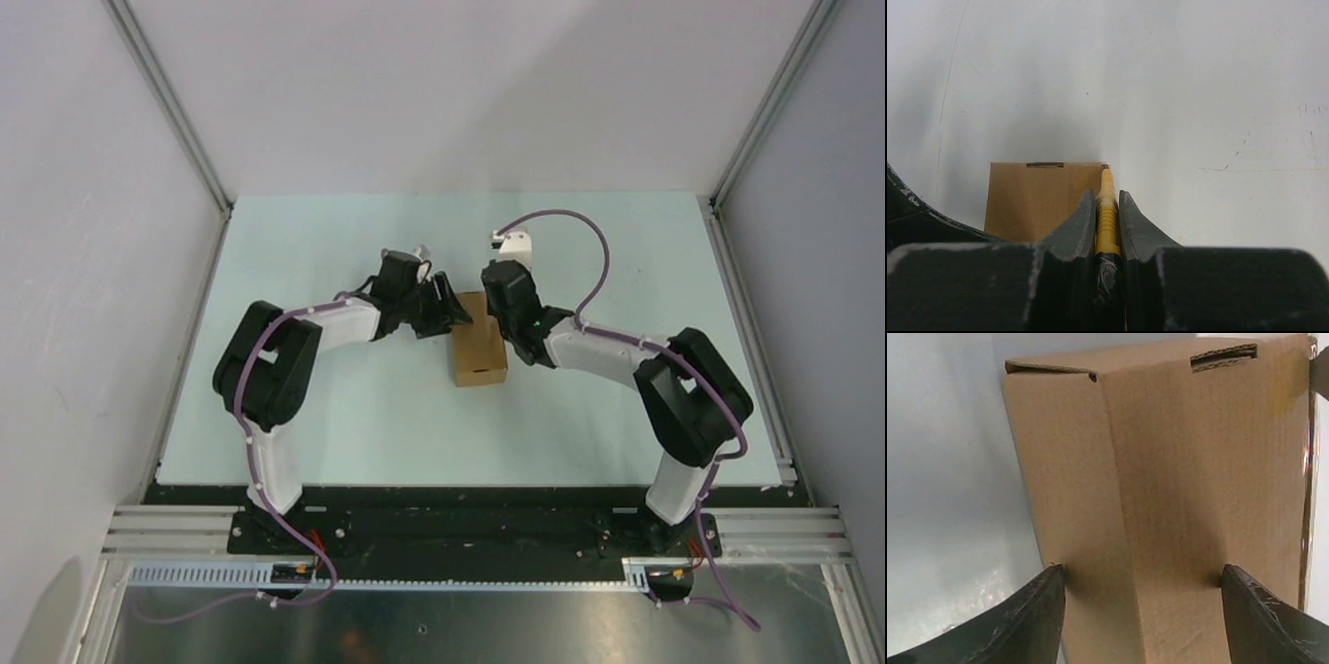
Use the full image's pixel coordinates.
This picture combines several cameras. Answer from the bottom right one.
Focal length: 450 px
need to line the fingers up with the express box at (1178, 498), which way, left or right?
Should be right.

